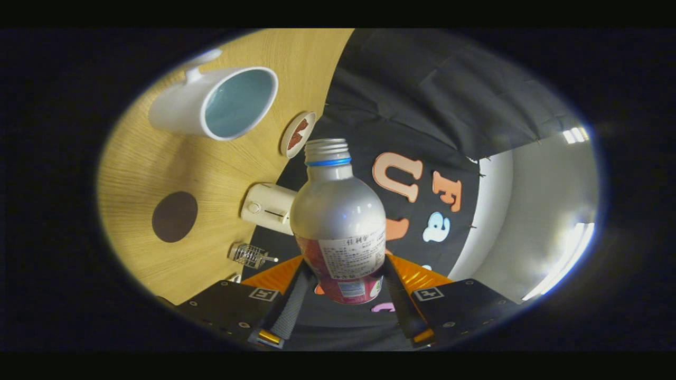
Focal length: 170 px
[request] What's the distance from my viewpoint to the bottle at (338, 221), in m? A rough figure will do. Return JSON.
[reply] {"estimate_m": 0.10}
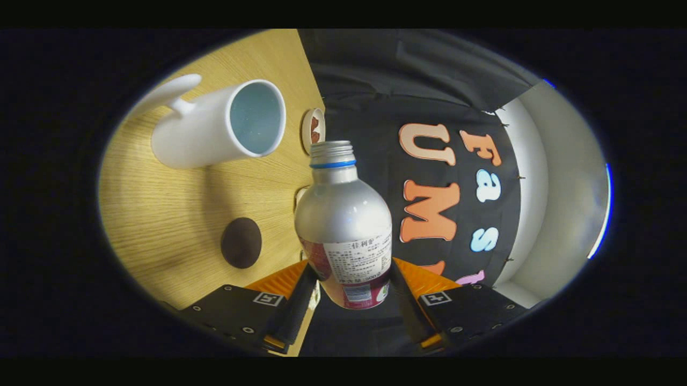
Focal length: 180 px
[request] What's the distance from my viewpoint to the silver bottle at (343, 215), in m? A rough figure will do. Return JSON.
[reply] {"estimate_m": 0.10}
